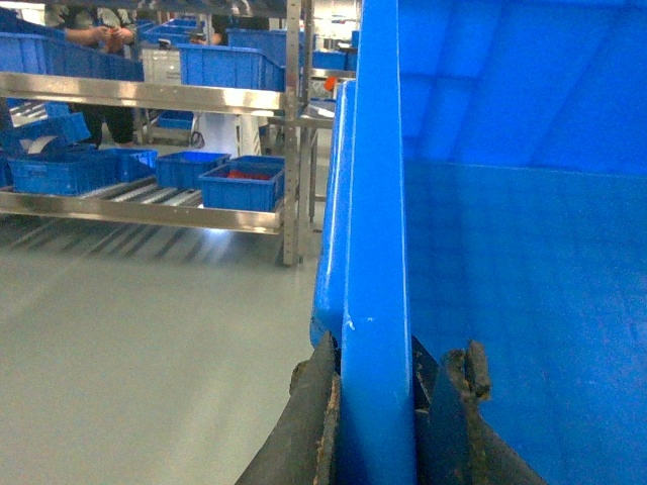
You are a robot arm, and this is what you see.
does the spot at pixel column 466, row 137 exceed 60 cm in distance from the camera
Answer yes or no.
no
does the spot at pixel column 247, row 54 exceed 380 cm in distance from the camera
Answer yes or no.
no
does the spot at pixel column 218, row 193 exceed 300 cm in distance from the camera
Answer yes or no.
no
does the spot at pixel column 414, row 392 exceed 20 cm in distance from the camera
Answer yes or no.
no
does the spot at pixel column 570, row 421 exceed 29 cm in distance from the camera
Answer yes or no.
no
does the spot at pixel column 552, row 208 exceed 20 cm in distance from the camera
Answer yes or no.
yes
